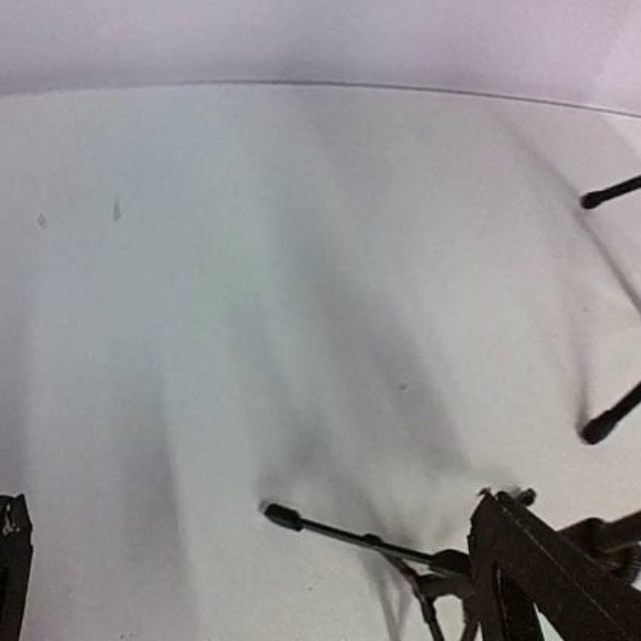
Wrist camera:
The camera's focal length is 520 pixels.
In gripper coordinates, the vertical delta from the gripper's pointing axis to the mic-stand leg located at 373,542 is 17.7 cm down.
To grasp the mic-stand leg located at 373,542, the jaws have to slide right.
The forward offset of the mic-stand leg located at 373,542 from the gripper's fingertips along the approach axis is 11.6 cm.
